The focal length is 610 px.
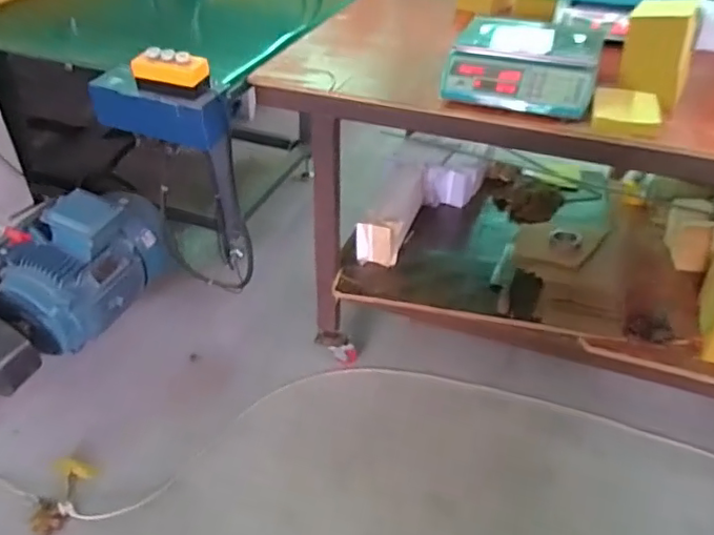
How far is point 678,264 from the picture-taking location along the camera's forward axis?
1.708 m

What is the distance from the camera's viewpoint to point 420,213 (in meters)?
1.940

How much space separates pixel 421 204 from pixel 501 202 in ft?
0.852

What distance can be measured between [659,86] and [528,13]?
2.092 ft

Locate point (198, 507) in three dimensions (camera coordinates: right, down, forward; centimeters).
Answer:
(-38.4, 57.7, 147.3)

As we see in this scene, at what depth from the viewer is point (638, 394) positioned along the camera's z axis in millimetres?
1478

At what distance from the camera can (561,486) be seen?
140.5 cm

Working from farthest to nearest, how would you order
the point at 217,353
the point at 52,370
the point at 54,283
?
the point at 217,353 > the point at 52,370 > the point at 54,283

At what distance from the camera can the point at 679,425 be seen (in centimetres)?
145.1

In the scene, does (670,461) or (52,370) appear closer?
(670,461)

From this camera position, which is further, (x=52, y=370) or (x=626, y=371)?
(x=52, y=370)

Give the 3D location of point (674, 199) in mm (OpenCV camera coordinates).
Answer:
(895, -195, 1738)

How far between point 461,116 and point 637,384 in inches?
30.41

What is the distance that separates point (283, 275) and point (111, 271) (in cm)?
63.6

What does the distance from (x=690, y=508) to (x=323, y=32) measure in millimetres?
1450

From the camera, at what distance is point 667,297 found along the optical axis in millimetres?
1615

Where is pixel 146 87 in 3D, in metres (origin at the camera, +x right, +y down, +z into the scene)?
(-0.453, -0.387, 1.271)

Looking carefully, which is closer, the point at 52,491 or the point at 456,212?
the point at 52,491

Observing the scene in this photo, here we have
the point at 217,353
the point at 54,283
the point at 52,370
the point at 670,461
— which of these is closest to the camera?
the point at 670,461

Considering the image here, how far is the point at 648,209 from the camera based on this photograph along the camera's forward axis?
6.400 feet

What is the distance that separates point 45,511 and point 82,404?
1.212ft

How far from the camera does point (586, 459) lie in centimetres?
139.8

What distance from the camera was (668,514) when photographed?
134.3 centimetres
